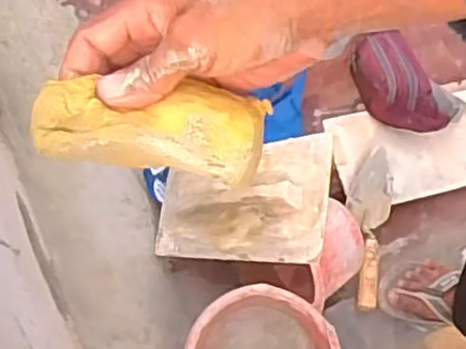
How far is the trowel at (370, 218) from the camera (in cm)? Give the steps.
Edge pixels: (376, 146), (359, 308)
Physical size ~ 31.5 cm
Apparent size = sqrt((376 - 359)**2 + (308 - 146)**2) = 163 px
Focal length ~ 690 px
Depth = focal length * physical size / apparent size = 690 * 31.5 / 163 = 133.3 cm
